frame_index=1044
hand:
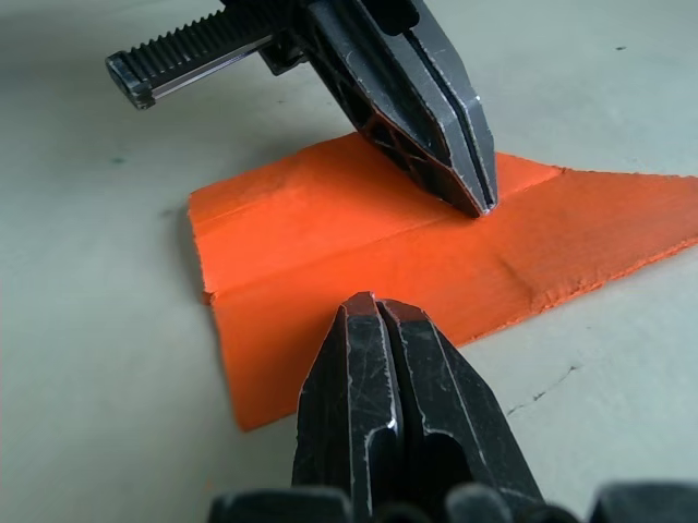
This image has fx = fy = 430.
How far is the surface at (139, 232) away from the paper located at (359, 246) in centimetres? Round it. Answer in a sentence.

The estimated distance from the paper located at (359, 246) to the surface at (139, 232) is 7 cm.

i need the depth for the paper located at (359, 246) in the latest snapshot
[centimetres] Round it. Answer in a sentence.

Relative to the camera, the paper located at (359, 246) in the latest snapshot sits at a depth of 12 cm.

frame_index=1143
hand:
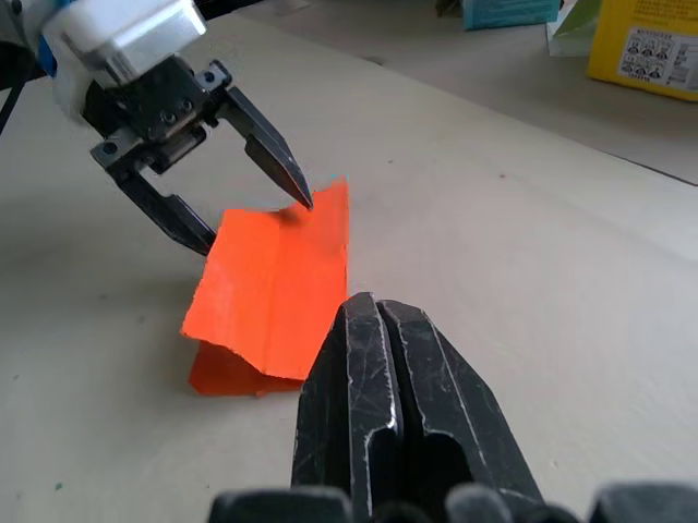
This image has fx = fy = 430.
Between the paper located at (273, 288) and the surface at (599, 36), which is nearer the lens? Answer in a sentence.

Between the surface at (599, 36) and the paper located at (273, 288), the lens is nearest to the paper located at (273, 288).

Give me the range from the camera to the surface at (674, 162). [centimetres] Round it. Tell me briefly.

The surface at (674, 162) sits 25 cm from the camera.

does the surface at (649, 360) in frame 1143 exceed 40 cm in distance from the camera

no

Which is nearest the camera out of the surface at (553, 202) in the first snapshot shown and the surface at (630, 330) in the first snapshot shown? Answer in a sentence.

Of the surface at (553, 202) in the first snapshot shown and the surface at (630, 330) in the first snapshot shown, the one in front from the camera's view is the surface at (630, 330) in the first snapshot shown.

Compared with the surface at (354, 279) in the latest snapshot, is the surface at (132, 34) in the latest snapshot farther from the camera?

no

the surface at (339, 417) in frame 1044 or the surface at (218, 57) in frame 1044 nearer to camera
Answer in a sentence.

The surface at (339, 417) in frame 1044 and the surface at (218, 57) in frame 1044 differ in depth, and the closer of them is the surface at (339, 417) in frame 1044.

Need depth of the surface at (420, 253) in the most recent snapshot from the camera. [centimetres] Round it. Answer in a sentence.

From the look of it, the surface at (420, 253) in the most recent snapshot is 23 cm from the camera.

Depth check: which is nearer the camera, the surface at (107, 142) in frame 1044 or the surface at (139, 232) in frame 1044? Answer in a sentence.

Looking at the surface at (107, 142) in frame 1044 and the surface at (139, 232) in frame 1044, what sits nearer the lens is the surface at (139, 232) in frame 1044.

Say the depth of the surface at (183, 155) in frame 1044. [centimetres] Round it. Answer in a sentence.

The range from the camera to the surface at (183, 155) in frame 1044 is 15 cm.

